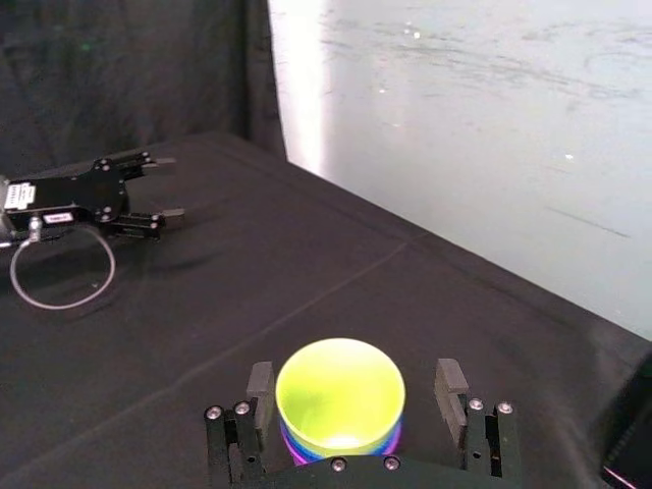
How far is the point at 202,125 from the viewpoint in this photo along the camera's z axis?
860 millimetres

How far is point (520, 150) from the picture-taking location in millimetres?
644

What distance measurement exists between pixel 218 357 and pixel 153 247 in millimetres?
214

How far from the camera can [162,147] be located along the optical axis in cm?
78.5

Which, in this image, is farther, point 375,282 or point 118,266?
point 118,266

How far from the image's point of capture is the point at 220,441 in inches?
5.68

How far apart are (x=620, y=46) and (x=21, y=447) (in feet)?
2.40

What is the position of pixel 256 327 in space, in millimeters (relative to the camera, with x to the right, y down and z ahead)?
(-70, 72, 379)

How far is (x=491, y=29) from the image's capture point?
1.995 ft

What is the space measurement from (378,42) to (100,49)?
507 millimetres

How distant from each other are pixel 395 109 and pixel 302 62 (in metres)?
0.33

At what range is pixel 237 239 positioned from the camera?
0.51 m

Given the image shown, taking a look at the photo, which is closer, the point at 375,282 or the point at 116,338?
the point at 116,338

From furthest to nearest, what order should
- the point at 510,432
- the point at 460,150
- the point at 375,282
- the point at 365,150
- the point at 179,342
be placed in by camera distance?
1. the point at 365,150
2. the point at 460,150
3. the point at 375,282
4. the point at 179,342
5. the point at 510,432

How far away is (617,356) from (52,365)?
486 millimetres

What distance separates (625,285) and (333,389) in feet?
1.86

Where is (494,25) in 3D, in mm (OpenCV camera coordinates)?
(250, -342, 603)

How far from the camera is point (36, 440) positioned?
291 mm

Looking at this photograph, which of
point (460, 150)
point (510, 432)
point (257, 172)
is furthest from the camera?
point (460, 150)

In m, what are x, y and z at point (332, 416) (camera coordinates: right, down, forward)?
(0.002, 0.097, 0.235)

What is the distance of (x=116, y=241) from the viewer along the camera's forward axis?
1.667 feet

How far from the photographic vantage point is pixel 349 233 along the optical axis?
1.673 ft

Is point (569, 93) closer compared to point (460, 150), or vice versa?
point (569, 93)
